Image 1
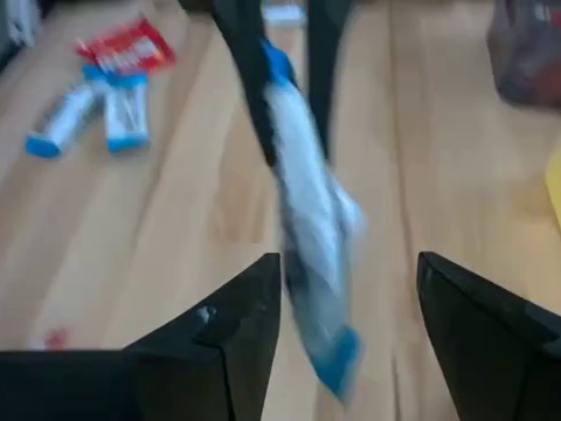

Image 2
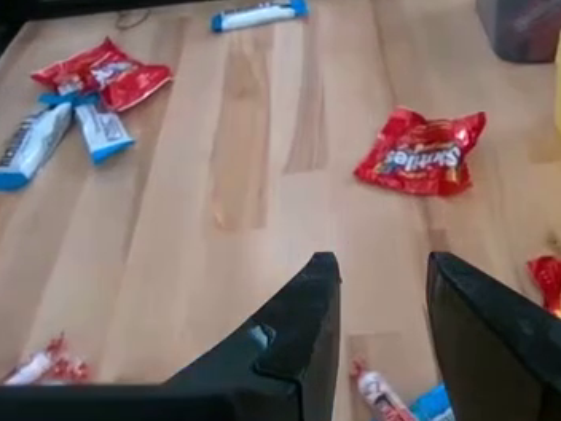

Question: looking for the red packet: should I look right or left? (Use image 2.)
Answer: Right.

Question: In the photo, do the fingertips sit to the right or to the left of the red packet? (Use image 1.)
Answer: Right.

